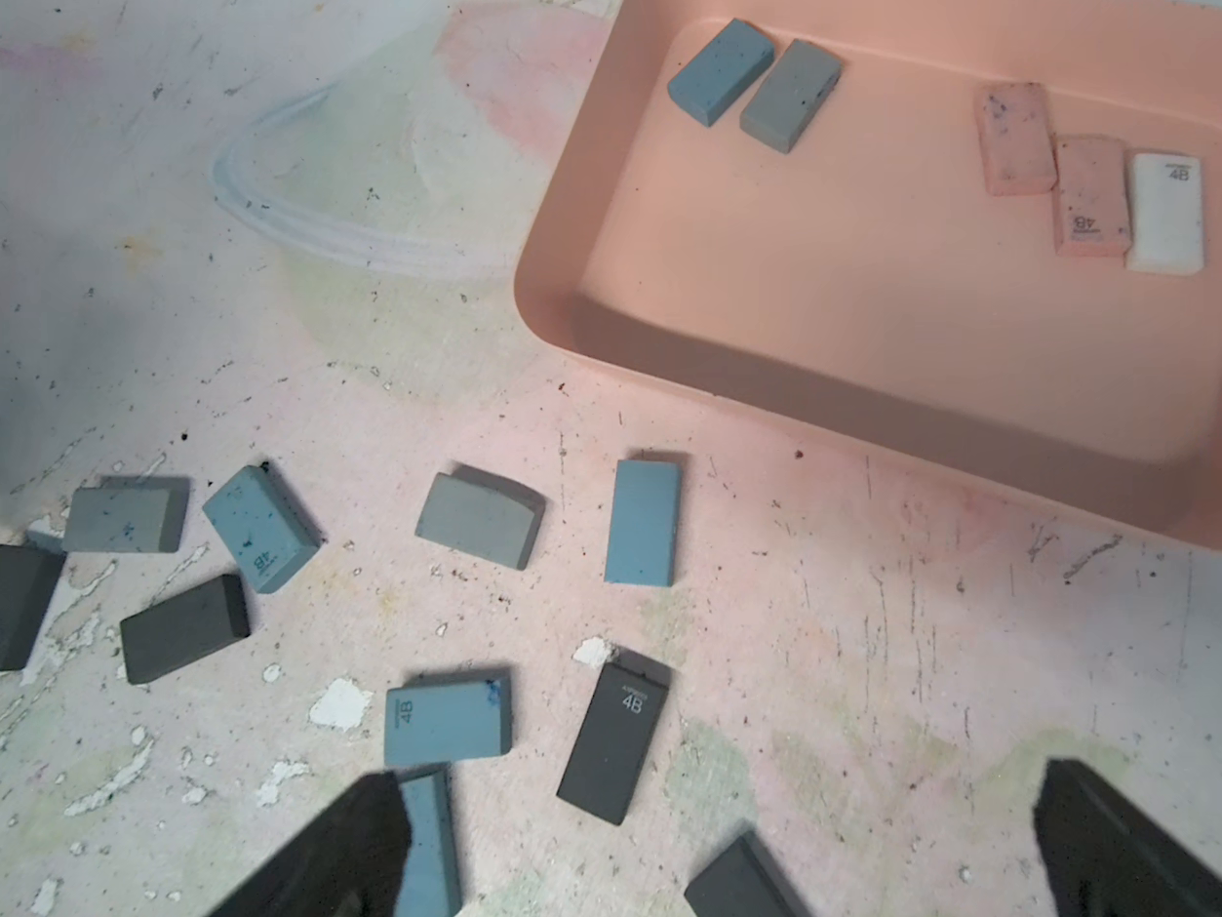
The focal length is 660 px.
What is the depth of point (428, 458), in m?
0.278
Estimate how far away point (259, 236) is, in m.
0.314
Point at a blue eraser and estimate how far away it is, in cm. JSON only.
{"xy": [738, 54], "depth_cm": 30.1}
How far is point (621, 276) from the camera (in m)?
0.289
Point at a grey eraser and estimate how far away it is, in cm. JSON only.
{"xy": [804, 78], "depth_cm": 29.5}
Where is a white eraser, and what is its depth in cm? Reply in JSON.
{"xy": [1167, 176], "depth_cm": 26.8}
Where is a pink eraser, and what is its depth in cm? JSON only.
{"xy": [1011, 107], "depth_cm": 28.1}
